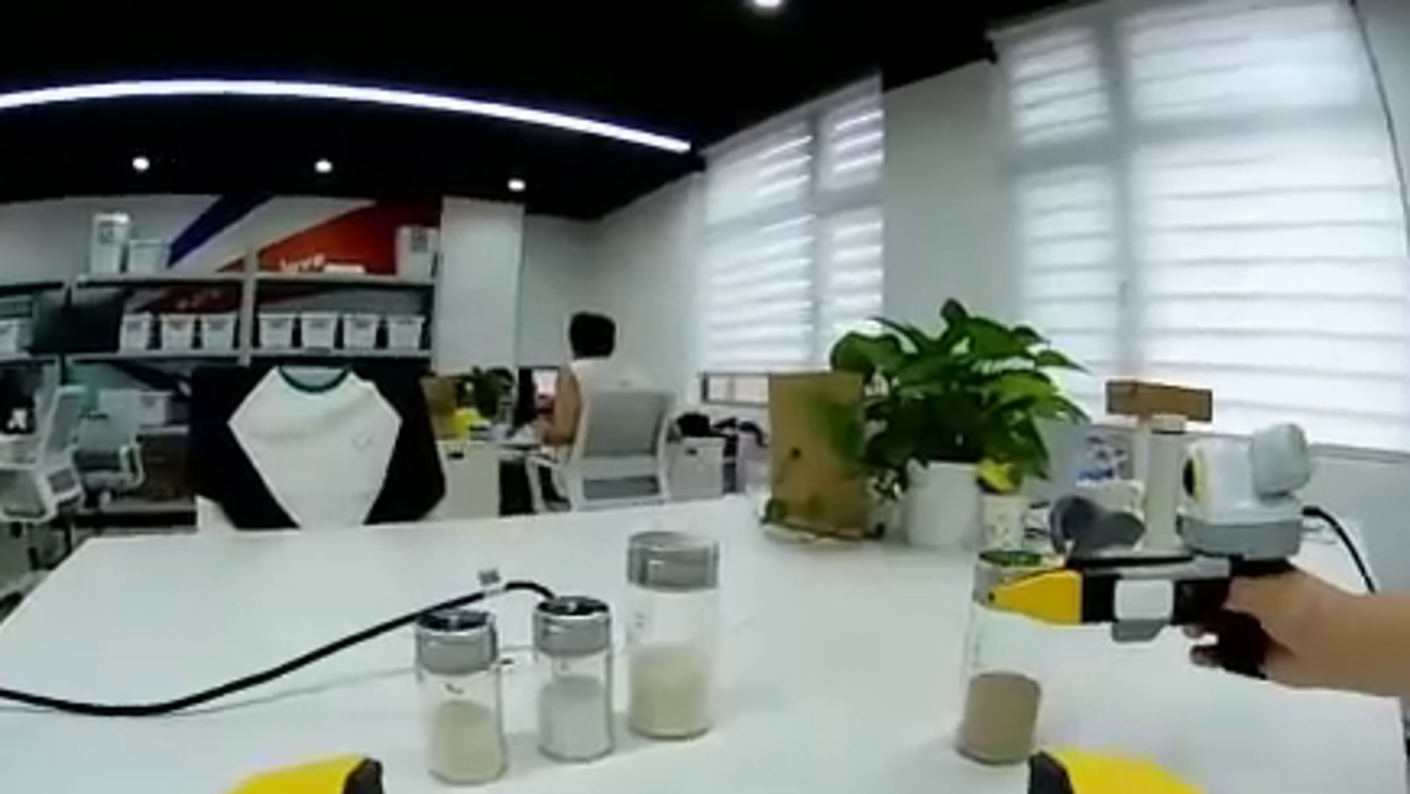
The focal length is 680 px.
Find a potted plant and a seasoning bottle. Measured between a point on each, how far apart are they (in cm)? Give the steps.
Potted plant: at (961, 400), depth ≈ 87.9 cm
Seasoning bottle: at (672, 568), depth ≈ 38.3 cm
Offset across the image ≈ 38.8 cm
Depth offset = 87.9 - 38.3 = 49.6 cm
Total distance = √(offset across the image² + depth offset²) = √(38.8² + 49.6²) = 63.0 cm
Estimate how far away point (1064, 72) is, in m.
2.191
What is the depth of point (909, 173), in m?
2.923
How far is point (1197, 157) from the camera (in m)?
1.806
